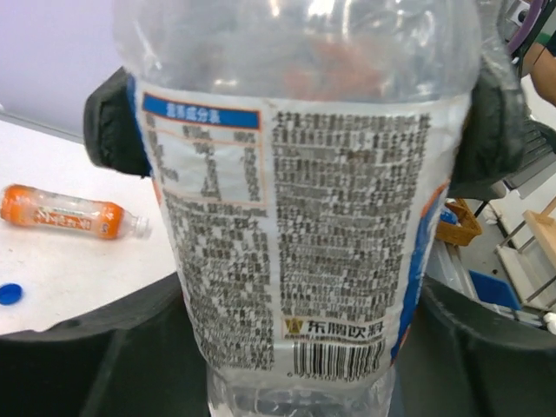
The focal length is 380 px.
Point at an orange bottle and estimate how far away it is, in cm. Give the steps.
Location: (31, 206)
Edges: (71, 229), (78, 198)
Size in pixels = √((78 - 71)² + (229 - 198)²) = 32 px
Real size ≈ 5.5 cm
Distance = focal length × real size / size in pixels = 380 × 5.5 / 32 = 65.3 cm
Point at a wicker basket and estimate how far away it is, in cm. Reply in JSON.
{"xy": [456, 234], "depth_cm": 106.3}
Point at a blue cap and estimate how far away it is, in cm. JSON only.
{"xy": [9, 294], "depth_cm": 54.3}
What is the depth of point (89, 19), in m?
0.74
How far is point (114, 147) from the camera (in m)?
0.07
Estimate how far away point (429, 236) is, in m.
0.07
